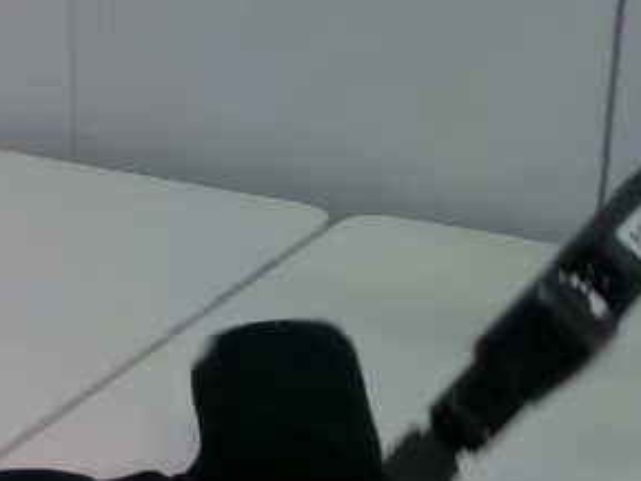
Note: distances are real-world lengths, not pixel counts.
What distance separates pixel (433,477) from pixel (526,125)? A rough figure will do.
404 millimeters
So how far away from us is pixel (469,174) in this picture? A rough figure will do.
836 millimeters
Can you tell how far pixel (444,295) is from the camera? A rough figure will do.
732 millimeters
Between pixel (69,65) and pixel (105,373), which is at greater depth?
Pixel (69,65)
